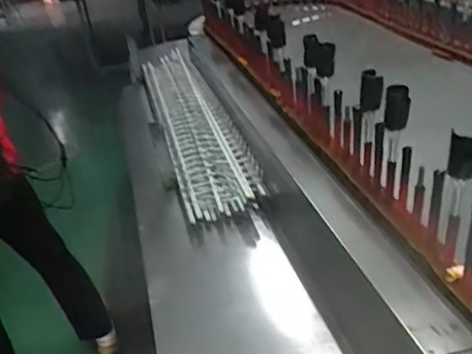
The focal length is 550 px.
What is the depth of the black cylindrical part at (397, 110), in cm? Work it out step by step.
Edge pixels: (399, 84), (395, 131)
Physical span ≈ 8.4 cm
Span in the image = √((399 − 395)² + (131 − 84)²) = 47 px
Distance = focal length × physical span / span in the image = 550 × 8.4 / 47 = 98.3 cm
